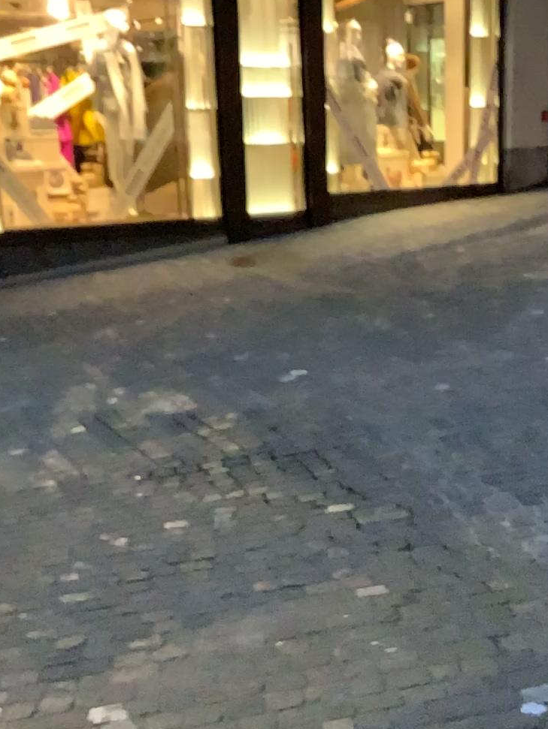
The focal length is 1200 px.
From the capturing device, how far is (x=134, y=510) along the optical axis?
4684 millimetres

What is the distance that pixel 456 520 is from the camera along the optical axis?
4084mm

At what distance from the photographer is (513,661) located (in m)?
2.97

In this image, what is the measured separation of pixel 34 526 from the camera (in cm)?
464

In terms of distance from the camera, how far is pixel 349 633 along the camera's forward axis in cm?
329

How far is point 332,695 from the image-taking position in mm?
2919

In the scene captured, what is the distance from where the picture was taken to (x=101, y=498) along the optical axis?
4.88 metres
